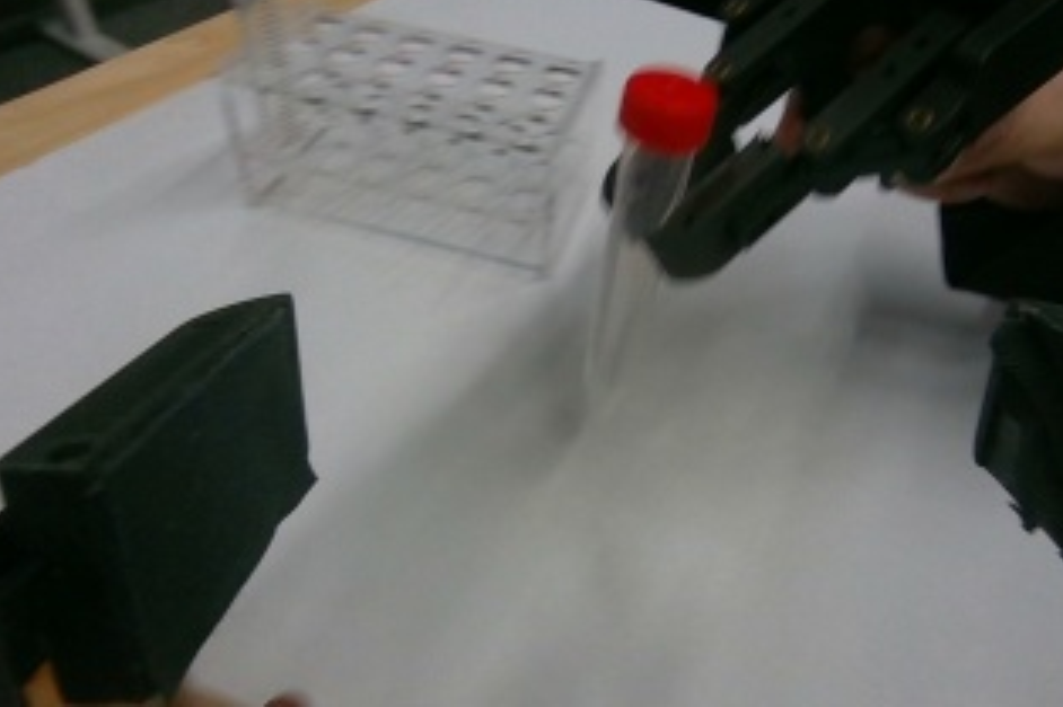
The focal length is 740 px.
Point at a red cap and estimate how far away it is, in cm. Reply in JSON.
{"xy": [668, 99], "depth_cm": 16.1}
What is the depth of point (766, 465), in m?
0.28
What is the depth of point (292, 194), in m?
0.35
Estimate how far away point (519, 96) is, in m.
0.32
